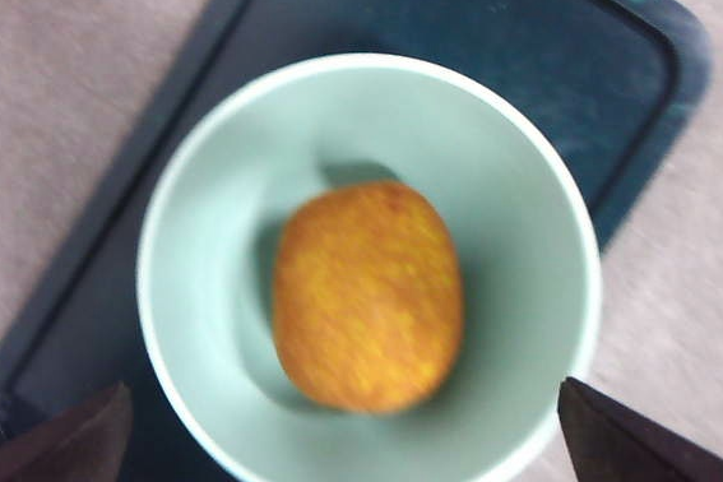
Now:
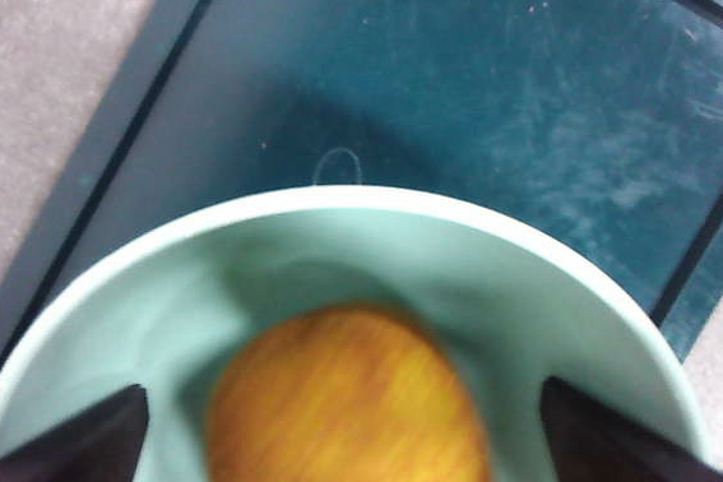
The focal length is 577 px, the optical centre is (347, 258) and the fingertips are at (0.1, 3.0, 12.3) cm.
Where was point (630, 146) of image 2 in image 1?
[560, 112]
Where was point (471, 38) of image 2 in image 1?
[448, 26]
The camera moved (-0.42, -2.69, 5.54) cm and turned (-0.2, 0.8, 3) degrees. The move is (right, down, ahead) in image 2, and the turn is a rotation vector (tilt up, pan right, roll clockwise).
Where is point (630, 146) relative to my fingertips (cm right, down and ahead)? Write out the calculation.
In image 1: (560, 112)
Lens distortion: small
Without the rotation = (560, 112) rotated by (0.2, -0.8, -3) degrees = (543, 100)
Parallax in x = 543 - 630 = -87 px
Pixels from centre = 543 - 347 = 196 px
Depth = (focal length * move right - pixels from centre * move ahead) / parallax = (577 * (-0.42) - 196 * 5.54) / (-87) = (-242.34 - 1085.84) / (-87) = -1328.18 / (-87) = 15.3 cm
Right of the camera = (x - centre x) * depth / focal length = (630 - 347) * 15.3 / 577 = 7.5 cm
Down from the camera = (y - centre y) * depth / focal length = (146 - 258) * 15.3 / 577 = -3.0 cm
From the fingertips = (right, down, depth) - fingertips = (7.5, -3.0, 15.3) - (0.1, 3.0, 12.3) = (7.4, -6.0, 3.0) cm
Would closing now pinch that exact spot? no
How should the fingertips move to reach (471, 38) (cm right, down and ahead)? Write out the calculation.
In image 1: (448, 26)
Lens distortion: small
Without the rotation = (448, 26) rotated by (0.2, -0.8, -3) degrees = (428, 19)
Parallax in x = 428 - 471 = -43 px
Pixels from centre = 428 - 347 = 81 px
Depth = (focal length * move right - pixels from centre * move ahead) / parallax = (577 * (-0.42) - 81 * 5.54) / (-43) = (-242.34 - 448.74) / (-43) = -691.08 / (-43) = 16.1 cm
Right of the camera = (x - centre x) * depth / focal length = (471 - 347) * 16.1 / 577 = 3.5 cm
Down from the camera = (y - centre y) * depth / focal length = (38 - 258) * 16.1 / 577 = -6.1 cm
From the fingertips = (right, down, depth) - fingertips = (3.5, -6.1, 16.1) - (0.1, 3.0, 12.3) = (3.4, -9.1, 3.8) cm
Would closing now pinch that exact spot? no
